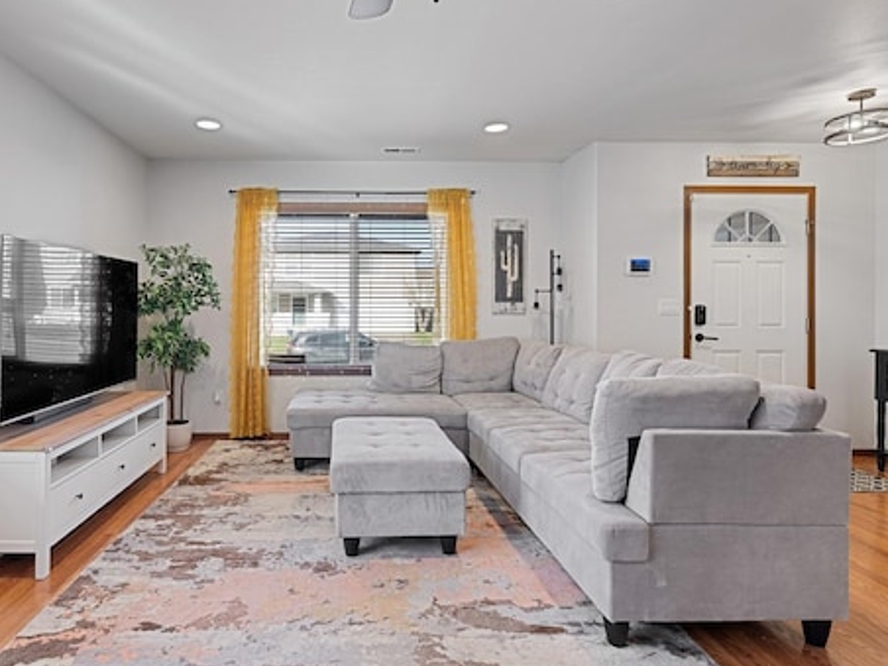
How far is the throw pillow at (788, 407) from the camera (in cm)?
221.1
